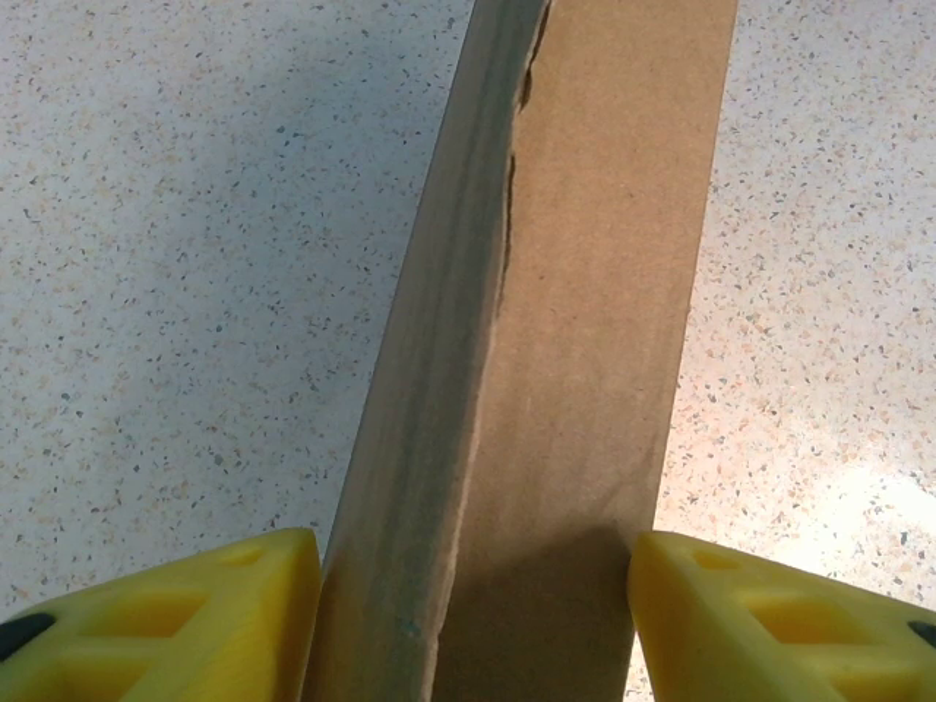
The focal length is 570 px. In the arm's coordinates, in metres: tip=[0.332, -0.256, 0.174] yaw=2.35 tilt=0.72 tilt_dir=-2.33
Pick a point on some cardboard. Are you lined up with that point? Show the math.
Cardboard: at (499, 497)
Where the gripper would land if lowered vertically: (475, 559)
Gap right in the image ≈ 0.003 m
Gap up in the image ≈ 0.010 m
Image right, in the arm's axes = (cos(yaw), sin(yaw)) = (cos(2.35), sin(2.35)) = (-0.703, 0.711)
Image up, in the arm's axes = (-sin(yaw), cos(yaw)) = (-0.711, -0.703)
Move = gap right · image right + gap up · image up = 0.003 · (-0.703, 0.711) + 0.010 · (-0.711, -0.703) = (-0.009, -0.005) m
New position = tip + move = (0.332, -0.256) + (-0.009, -0.005) = (0.323, -0.261) m
Distance to move = √((-0.009)² + (-0.005)²) = 0.010 m
Lined up (within 0.02 m)? 0.010 < 0.02, so yes
